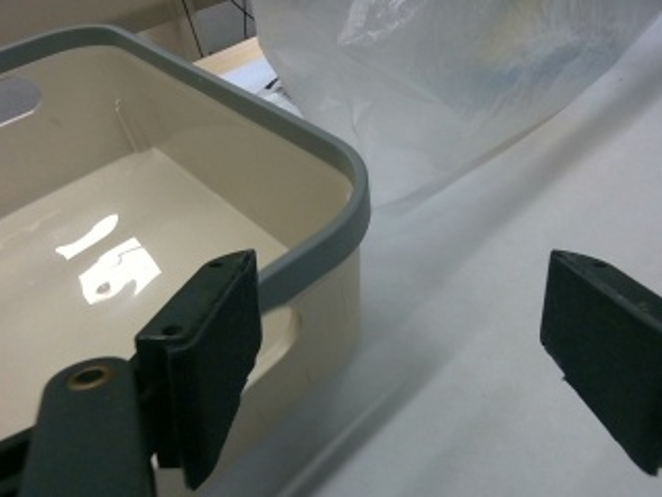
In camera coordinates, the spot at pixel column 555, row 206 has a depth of 0.257m.
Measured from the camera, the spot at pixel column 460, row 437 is 0.178m away.
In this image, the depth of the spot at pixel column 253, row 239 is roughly 0.267m.
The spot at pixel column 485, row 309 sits 0.217m from the camera.
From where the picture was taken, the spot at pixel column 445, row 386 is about 0.194m away.
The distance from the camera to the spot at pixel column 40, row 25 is 1.348m.
